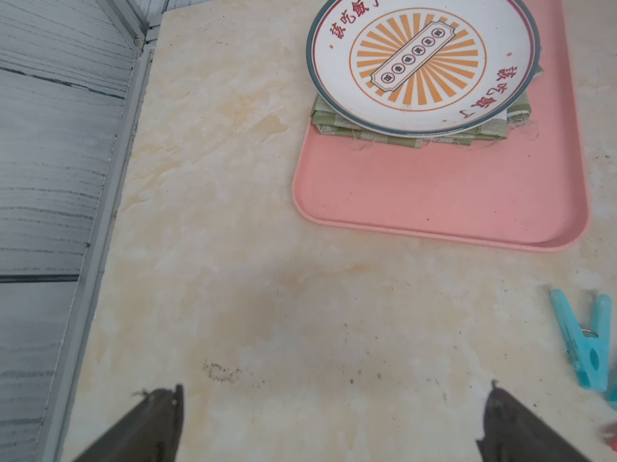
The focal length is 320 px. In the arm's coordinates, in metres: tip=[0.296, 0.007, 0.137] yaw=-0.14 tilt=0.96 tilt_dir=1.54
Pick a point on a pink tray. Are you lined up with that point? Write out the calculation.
Pink tray: pixel (498, 193)
Spot straight below the gripper: (349, 395)
Error right in the image: about 0.122 m
Error up in the image: about 0.126 m
Image right, in the arm's axes = (cos(yaw), sin(yaw)) = (cos(-0.14), sin(-0.14)) = (0.990, -0.140)
Image up, in the arm's axes = (-sin(yaw), cos(yaw)) = (0.140, 0.990)
Move = error right * image right + error up * image up = 0.122 * (0.990, -0.140) + 0.126 * (0.140, 0.990) = (0.138, 0.108) m
Goal = tip + move = (0.296, 0.007) + (0.138, 0.108) = (0.434, 0.115) m
Length of the move = sqrt(0.138^2 + 0.108^2) = 0.175 m
Lined up (within 0.02 m)? 0.175 >= 0.02, so no
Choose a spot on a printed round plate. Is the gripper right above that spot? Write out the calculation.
Printed round plate: pixel (422, 41)
Spot straight below the gripper: (349, 395)
Error right in the image: about 0.086 m
Error up in the image: about 0.274 m
Image right, in the arm's axes = (cos(yaw), sin(yaw)) = (cos(-0.14), sin(-0.14)) = (0.990, -0.140)
Image up, in the arm's axes = (-sin(yaw), cos(yaw)) = (0.140, 0.990)
Move = error right * image right + error up * image up = 0.086 * (0.990, -0.140) + 0.274 * (0.140, 0.990) = (0.123, 0.259) m
Goal = tip + move = (0.296, 0.007) + (0.123, 0.259) = (0.419, 0.266) m
Length of the move = sqrt(0.123^2 + 0.259^2) = 0.287 m
Lined up (within 0.02 m)? 0.287 >= 0.02, so no
